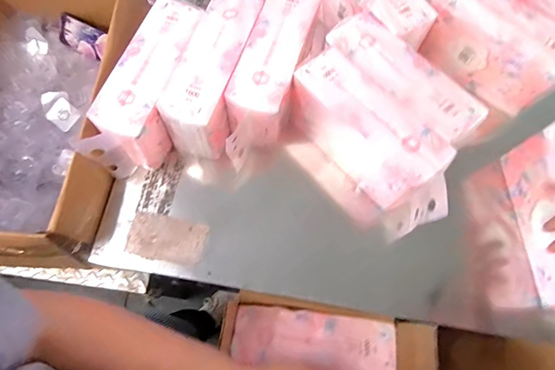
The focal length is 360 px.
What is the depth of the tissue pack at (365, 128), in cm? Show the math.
Edges: (299, 67), (425, 182)
True size ≈ 28.0 cm
Size in the image = sqrt((425 - 299)^2 + (182 - 67)^2) = 171 px
Distance from the camera = focal length * true size / size in the image = 360 * 28.0 / 171 = 58.9 cm
